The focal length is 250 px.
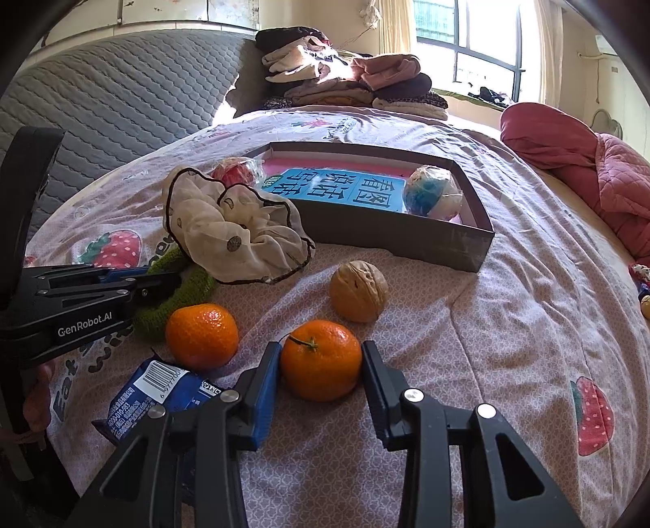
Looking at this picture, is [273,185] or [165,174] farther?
[165,174]

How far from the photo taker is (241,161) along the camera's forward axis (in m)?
0.225

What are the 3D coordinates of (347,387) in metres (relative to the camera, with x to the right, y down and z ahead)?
(0.011, 0.045, 0.102)

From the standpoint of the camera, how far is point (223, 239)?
124 millimetres

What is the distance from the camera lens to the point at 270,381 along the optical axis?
90mm

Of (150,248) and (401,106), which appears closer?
(150,248)

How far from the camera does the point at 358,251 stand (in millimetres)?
184

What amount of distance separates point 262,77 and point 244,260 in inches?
58.12

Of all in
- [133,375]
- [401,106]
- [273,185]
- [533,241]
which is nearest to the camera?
[133,375]

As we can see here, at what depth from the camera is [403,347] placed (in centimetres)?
12.7

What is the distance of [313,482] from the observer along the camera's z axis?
8.2cm

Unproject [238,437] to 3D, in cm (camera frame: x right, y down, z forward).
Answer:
(-2.6, 4.7, 6.3)

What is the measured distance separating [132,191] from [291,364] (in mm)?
446

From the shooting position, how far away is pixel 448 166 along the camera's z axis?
11.99 inches

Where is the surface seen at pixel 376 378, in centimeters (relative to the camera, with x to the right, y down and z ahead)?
(2.0, 3.6, 8.8)

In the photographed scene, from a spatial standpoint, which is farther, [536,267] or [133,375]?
[536,267]

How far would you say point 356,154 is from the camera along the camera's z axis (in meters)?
0.344

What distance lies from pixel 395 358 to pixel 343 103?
1.332 meters

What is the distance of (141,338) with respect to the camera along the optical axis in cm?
13.3

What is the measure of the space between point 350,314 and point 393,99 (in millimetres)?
1257

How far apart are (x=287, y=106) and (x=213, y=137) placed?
2.575ft

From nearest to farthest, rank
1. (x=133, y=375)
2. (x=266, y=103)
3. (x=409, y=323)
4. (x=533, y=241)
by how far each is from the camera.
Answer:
(x=133, y=375) → (x=409, y=323) → (x=533, y=241) → (x=266, y=103)

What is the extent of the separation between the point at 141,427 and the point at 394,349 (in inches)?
4.76
